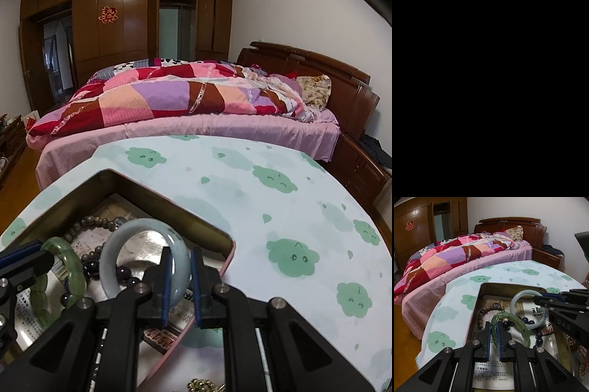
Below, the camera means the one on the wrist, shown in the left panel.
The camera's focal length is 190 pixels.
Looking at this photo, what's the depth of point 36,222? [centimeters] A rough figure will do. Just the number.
11
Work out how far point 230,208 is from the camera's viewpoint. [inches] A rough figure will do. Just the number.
8
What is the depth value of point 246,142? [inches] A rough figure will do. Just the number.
12
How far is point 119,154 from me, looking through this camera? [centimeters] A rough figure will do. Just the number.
26
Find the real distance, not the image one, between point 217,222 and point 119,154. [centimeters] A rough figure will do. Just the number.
17
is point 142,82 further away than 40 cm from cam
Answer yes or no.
yes
